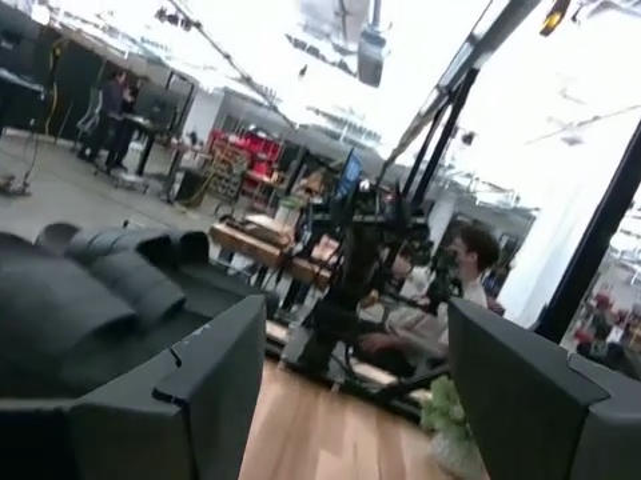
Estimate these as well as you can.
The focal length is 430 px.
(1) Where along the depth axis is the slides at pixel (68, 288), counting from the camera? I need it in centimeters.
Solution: About 28cm from the camera.
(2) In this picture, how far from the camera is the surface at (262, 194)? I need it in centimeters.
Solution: Around 542cm.
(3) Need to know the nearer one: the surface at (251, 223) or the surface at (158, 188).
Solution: The nearer one is the surface at (251, 223).
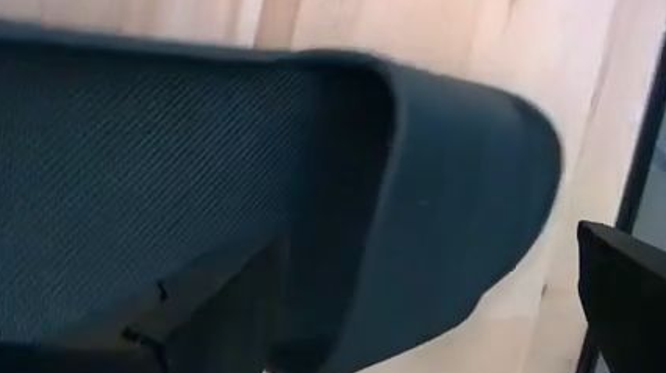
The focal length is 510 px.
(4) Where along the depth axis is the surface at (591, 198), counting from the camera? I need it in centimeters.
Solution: About 27cm from the camera.
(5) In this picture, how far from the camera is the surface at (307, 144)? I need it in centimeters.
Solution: Around 16cm.
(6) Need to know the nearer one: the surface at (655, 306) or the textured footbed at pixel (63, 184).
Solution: The nearer one is the surface at (655, 306).
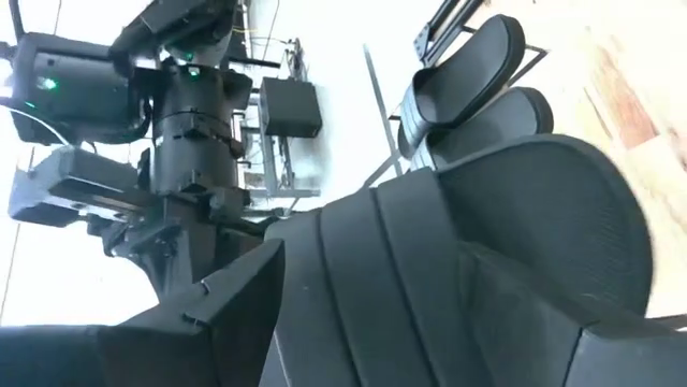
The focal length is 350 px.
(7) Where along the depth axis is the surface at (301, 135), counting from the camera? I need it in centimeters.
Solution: About 382cm from the camera.
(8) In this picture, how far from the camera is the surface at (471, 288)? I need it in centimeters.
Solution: Around 9cm.
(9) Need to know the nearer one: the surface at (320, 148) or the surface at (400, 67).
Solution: The nearer one is the surface at (400, 67).
